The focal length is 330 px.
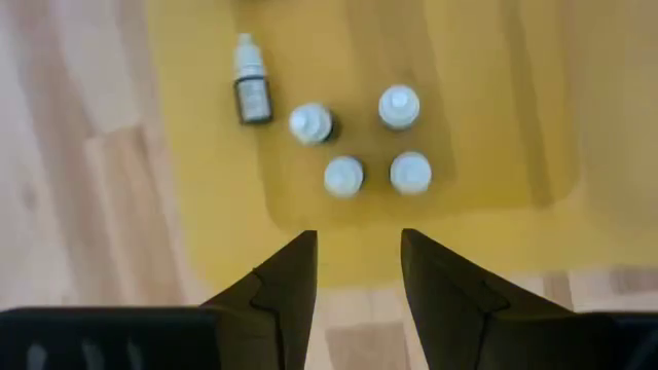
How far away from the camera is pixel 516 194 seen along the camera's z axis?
0.561 feet

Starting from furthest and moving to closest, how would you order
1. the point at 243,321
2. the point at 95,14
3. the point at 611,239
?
the point at 95,14 > the point at 611,239 > the point at 243,321

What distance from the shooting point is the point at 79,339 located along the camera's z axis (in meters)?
0.035

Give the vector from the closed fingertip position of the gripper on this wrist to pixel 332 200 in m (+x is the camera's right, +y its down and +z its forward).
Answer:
(-0.010, -0.012, 0.081)

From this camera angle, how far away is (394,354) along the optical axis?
0.190 meters

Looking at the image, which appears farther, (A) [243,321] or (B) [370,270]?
(B) [370,270]

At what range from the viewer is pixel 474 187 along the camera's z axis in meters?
0.175

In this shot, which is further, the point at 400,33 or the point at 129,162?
the point at 129,162

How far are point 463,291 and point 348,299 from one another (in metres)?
0.136

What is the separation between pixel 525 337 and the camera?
4.8 centimetres

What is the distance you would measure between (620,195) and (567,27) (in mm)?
87

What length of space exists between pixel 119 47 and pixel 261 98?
0.113 m

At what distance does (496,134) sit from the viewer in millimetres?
171

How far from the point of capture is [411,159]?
0.152m

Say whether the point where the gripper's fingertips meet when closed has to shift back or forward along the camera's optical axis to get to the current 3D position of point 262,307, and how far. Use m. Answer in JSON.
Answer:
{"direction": "back", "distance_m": 0.050}

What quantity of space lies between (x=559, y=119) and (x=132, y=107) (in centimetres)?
24.7

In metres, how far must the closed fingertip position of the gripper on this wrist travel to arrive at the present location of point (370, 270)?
0.085

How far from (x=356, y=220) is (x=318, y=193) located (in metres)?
0.027

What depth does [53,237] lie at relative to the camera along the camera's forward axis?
231mm

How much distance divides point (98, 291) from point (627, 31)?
1.120ft

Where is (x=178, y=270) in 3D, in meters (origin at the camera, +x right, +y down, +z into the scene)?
(-0.099, 0.053, 0.213)

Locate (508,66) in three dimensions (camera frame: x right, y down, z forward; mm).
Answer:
(89, -62, 167)

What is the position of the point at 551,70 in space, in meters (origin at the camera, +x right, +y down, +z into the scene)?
(0.109, -0.058, 0.164)

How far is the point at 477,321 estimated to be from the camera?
60 millimetres

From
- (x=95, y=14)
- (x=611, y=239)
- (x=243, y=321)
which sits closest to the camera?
(x=243, y=321)

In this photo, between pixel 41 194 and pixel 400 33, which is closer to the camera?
pixel 400 33

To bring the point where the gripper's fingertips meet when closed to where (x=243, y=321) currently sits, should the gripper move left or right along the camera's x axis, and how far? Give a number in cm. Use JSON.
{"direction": "left", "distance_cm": 2.2}
